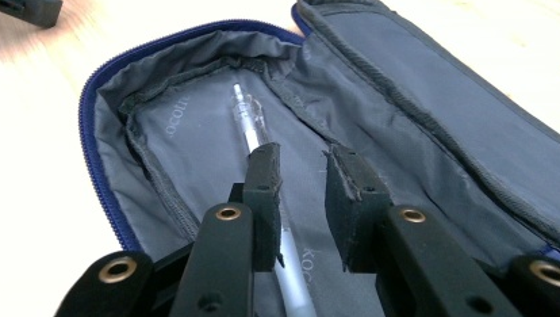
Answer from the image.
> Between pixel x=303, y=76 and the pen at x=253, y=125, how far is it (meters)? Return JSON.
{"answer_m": 0.046}
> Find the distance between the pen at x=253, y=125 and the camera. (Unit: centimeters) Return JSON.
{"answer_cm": 16.9}
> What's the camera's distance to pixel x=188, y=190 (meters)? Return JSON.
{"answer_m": 0.152}
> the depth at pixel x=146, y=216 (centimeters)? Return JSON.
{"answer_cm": 11.1}
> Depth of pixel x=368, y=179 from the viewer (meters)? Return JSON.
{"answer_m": 0.079}
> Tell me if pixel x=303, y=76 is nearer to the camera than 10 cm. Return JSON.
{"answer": false}
